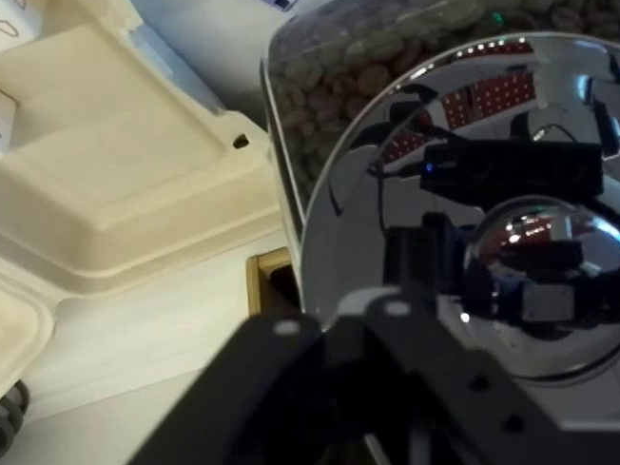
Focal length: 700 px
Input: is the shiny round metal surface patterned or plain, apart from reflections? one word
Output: plain
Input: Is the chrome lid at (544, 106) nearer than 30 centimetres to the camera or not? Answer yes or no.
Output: Yes
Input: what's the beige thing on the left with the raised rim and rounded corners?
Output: it looks like an open takeout container.
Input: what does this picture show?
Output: a close-up from above a white surface, with a black gripper near a shiny round metal lid, a clear container of small bean-like pieces and an open beige takeout box.
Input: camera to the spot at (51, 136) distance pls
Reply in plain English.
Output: The distance between the lens and the spot at (51, 136) is 33.7 centimetres.
